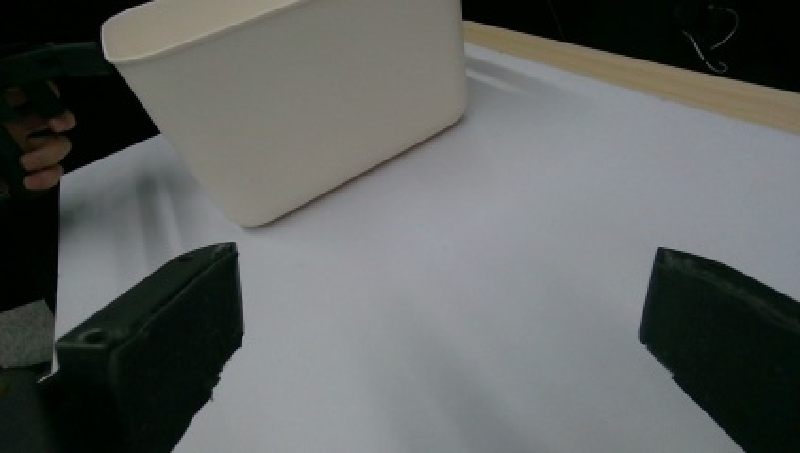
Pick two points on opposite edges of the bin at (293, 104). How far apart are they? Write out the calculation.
Actual size: about 24.4 cm
Edge pixels: (150, 113), (463, 113)
Apparent size = 463 - 150 = 313 px
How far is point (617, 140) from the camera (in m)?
0.315
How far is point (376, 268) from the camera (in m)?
0.277
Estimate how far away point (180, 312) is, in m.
0.067
